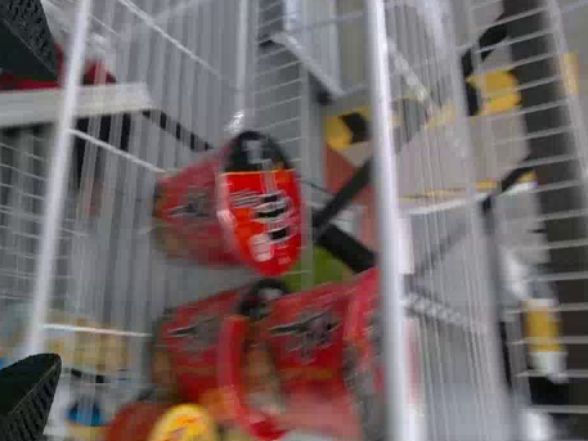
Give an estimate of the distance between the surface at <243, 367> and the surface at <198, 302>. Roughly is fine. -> 9 centimetres
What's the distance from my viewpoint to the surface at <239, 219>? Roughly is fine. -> 44 centimetres
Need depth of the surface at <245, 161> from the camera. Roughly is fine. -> 46 centimetres
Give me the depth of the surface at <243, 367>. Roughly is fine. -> 40 centimetres
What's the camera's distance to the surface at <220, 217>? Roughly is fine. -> 43 centimetres
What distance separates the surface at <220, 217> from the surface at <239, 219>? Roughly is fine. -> 2 centimetres
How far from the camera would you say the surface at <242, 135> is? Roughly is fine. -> 47 centimetres
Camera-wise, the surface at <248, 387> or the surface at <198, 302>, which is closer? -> the surface at <248, 387>
